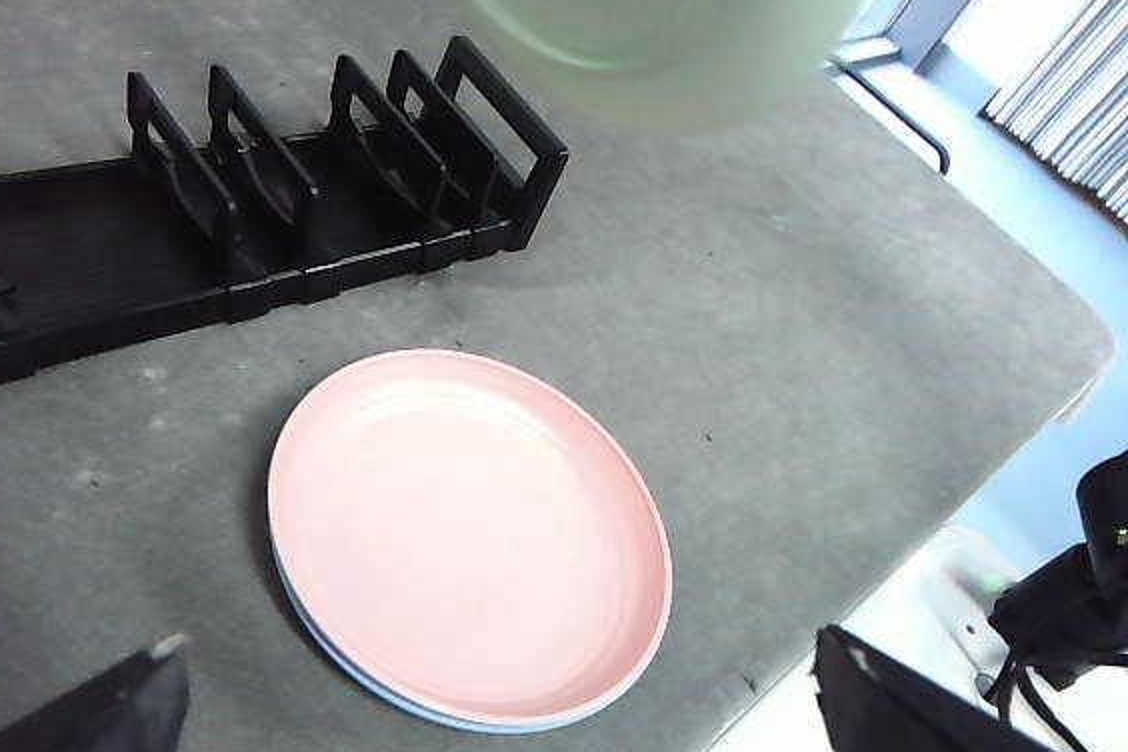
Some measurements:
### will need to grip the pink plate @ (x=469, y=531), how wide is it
0.199 m

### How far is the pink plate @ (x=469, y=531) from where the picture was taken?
0.456 m

